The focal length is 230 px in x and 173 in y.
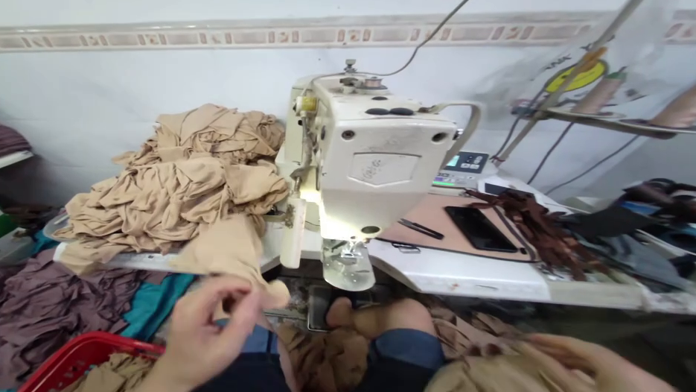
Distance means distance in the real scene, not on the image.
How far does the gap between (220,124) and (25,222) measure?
2414mm

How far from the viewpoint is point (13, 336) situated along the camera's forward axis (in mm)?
752

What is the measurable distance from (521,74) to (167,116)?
1.18m

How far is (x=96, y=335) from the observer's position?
0.62m

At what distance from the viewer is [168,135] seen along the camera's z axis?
2.077 feet

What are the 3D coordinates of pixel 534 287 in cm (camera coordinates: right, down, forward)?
(34.7, 23.5, 60.2)

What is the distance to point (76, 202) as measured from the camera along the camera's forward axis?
45.1 cm

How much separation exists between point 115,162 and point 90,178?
84.1 centimetres

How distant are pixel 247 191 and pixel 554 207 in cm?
94.9

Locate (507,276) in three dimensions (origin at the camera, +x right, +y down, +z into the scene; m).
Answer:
(0.302, 0.212, 0.598)

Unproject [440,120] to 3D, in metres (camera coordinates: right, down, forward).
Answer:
(0.060, -0.070, 0.181)

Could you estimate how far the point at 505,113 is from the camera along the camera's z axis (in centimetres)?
98.9

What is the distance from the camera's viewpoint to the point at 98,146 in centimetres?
92.1

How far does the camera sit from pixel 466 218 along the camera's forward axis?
1191 mm

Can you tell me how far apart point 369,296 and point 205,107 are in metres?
1.35

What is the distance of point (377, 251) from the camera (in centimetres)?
58.0

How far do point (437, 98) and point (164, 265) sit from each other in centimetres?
102.1

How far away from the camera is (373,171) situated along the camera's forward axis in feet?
0.66
